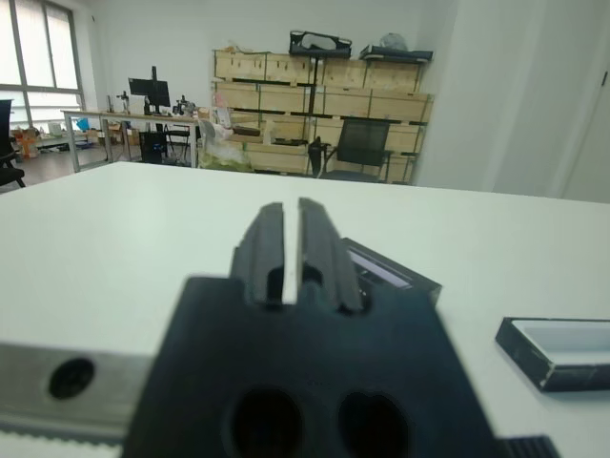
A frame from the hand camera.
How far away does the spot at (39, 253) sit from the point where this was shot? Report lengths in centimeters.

27.2 centimeters

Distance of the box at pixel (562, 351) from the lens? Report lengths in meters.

0.178 meters

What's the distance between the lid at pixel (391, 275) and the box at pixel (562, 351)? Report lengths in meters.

0.116 meters

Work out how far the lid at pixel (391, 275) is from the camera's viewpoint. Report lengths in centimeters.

23.1 centimeters

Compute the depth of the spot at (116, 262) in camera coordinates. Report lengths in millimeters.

267 millimeters

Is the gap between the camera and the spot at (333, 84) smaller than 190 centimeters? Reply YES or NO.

NO

